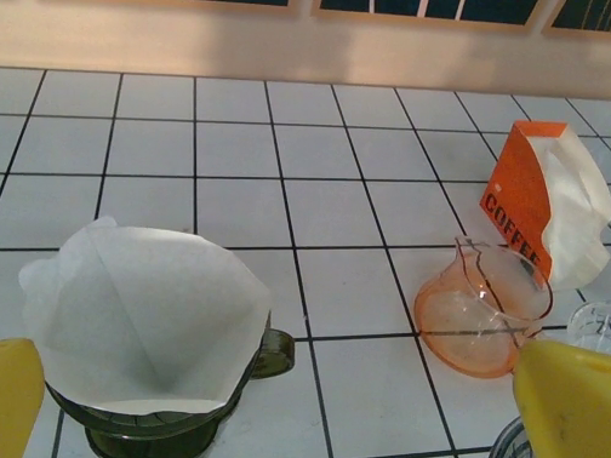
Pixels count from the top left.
the dark green dripper at [146, 429] relative to gripper: 5.3 cm left, then 10.3 cm down, then 6.3 cm forward
gap fingertips the orange filter pack at [547, 200]: 44.7 cm
the white filter at [142, 309] lateral side vs the fingertips: Left
lateral move to align with the orange dripper at [480, 314]: 20.0 cm right
the orange dripper at [480, 314] depth along approach from the gripper tips: 29.4 cm
the white filter at [142, 309] along-axis offset from the gripper tips: 13.3 cm
